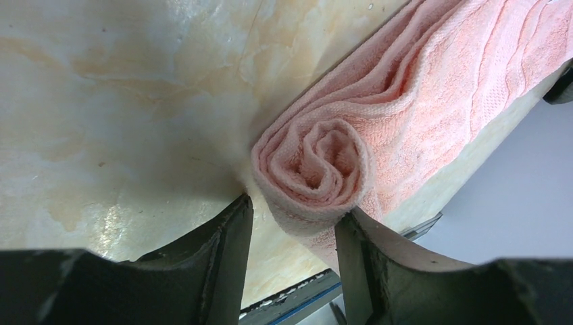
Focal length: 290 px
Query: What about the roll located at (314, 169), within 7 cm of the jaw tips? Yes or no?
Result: Yes
